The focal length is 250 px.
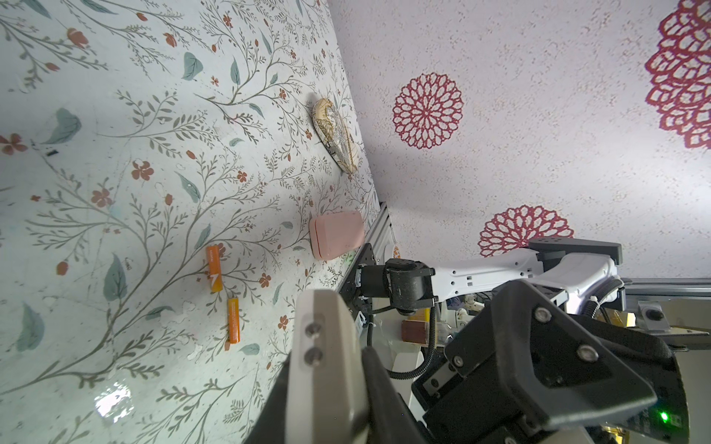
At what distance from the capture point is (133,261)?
197 millimetres

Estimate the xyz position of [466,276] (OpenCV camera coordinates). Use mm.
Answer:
(234, 94, 437)

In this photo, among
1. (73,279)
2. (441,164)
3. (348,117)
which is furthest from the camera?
(441,164)

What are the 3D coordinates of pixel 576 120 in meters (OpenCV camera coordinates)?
(0.520, -0.199, 0.532)

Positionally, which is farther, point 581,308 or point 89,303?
point 581,308

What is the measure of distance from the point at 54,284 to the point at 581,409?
283 mm

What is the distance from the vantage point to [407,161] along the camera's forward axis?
0.711m

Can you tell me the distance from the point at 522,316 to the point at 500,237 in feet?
2.239

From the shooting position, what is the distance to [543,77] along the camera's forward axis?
1.720ft

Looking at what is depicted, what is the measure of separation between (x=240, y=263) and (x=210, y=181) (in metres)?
0.091

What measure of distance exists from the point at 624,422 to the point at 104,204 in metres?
0.316

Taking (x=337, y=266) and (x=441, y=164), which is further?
(x=441, y=164)

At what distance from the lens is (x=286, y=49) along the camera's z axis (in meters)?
0.412

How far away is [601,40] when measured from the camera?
18.52 inches

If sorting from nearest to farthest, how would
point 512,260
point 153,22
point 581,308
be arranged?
point 153,22 → point 581,308 → point 512,260

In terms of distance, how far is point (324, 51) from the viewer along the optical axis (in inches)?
21.02

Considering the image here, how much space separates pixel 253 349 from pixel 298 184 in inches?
8.81

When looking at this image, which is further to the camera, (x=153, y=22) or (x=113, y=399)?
(x=153, y=22)

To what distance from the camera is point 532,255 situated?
42.9 cm

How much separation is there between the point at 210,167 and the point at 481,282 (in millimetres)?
455

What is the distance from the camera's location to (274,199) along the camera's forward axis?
34.5cm

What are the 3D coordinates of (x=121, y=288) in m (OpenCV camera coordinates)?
(-0.161, 0.049, 0.188)

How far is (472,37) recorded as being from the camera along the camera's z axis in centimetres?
54.4
